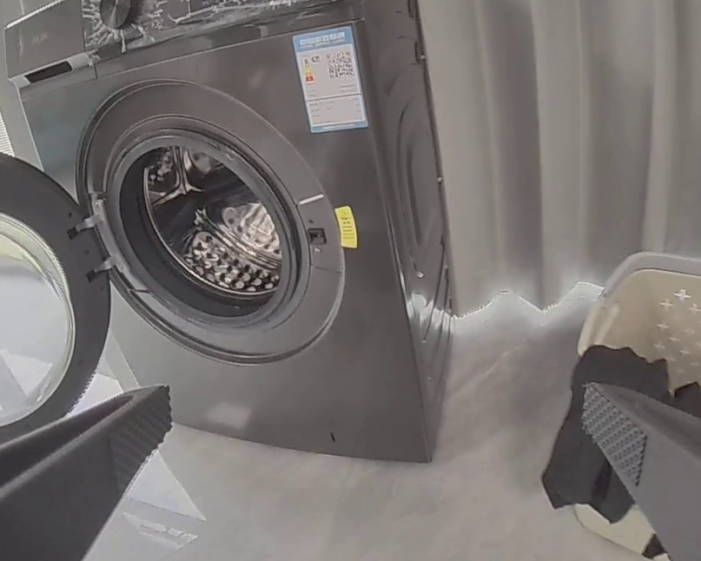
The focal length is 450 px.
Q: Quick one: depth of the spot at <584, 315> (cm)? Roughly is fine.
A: It's about 101cm away.
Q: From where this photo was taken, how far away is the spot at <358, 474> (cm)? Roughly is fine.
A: It's roughly 81cm from the lens.
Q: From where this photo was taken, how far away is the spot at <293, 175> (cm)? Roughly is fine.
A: That's 53cm.
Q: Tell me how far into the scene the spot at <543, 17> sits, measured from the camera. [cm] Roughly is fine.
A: I'd estimate 68cm.
